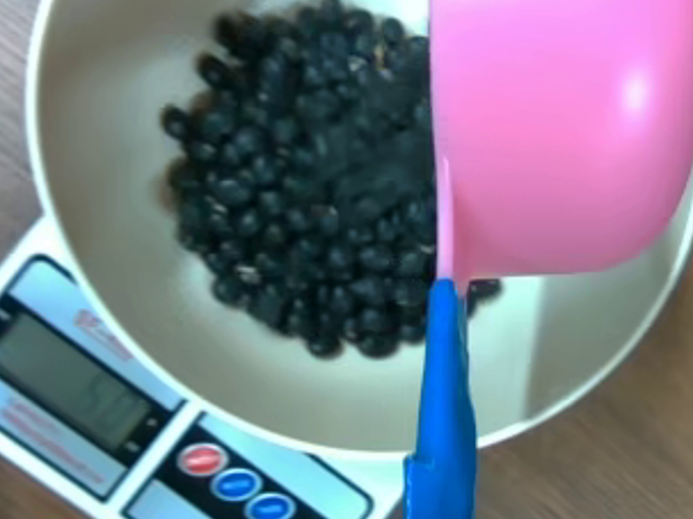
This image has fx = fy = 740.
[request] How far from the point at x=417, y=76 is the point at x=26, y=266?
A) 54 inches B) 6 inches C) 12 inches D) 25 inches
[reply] B)
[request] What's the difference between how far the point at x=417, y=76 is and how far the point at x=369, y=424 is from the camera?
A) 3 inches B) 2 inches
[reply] B)
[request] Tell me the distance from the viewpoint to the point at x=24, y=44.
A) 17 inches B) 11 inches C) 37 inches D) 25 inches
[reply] B)
